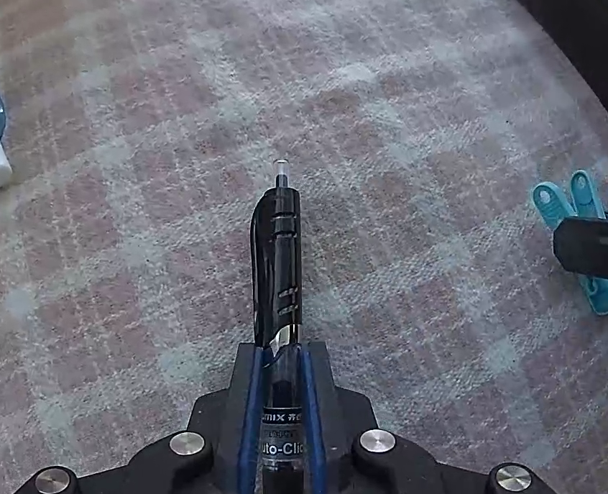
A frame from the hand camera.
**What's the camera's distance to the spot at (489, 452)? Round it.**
About 12 centimeters.

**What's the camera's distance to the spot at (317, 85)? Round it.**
About 16 centimeters.

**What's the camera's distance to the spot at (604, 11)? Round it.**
About 15 centimeters.

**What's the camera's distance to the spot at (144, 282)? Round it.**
About 13 centimeters.

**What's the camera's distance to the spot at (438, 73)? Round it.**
About 16 centimeters.

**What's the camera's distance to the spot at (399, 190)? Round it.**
About 15 centimeters.

